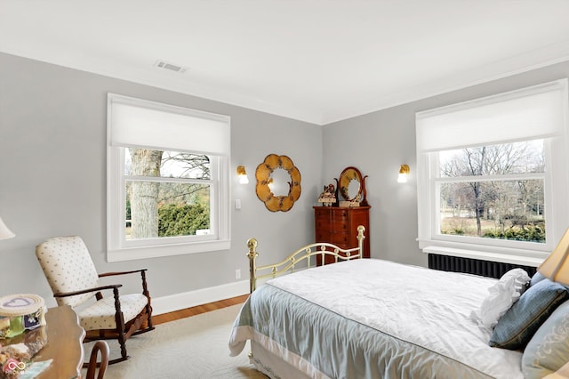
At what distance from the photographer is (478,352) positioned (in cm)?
130

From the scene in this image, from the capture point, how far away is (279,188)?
4.66 m

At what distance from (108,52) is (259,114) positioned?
200 cm

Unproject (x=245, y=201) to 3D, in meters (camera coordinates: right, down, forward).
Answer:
(-0.53, 0.17, 4.27)

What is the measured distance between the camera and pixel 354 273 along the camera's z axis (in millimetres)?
2598

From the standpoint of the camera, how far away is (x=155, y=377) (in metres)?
2.28

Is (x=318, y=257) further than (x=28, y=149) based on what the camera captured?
Yes

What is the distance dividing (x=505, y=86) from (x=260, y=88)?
2736mm

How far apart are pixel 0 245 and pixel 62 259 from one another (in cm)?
58

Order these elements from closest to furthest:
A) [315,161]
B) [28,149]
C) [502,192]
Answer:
[28,149]
[502,192]
[315,161]

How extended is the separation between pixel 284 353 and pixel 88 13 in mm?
2817

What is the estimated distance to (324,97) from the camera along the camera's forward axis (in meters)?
4.32

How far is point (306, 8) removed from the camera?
228cm

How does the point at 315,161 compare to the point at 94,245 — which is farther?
the point at 315,161

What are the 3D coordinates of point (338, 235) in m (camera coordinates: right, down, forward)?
(0.76, 0.65, 4.40)

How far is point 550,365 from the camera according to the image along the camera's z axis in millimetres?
1109

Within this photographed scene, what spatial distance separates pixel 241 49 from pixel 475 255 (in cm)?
322

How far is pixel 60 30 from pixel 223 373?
121 inches

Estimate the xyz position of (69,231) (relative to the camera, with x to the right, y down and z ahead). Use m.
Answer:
(-2.07, 0.41, 2.99)

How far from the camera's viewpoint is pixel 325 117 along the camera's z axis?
5117 mm

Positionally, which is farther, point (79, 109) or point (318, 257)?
point (318, 257)

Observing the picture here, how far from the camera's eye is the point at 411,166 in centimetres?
404

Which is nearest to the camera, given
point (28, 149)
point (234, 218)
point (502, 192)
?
point (28, 149)
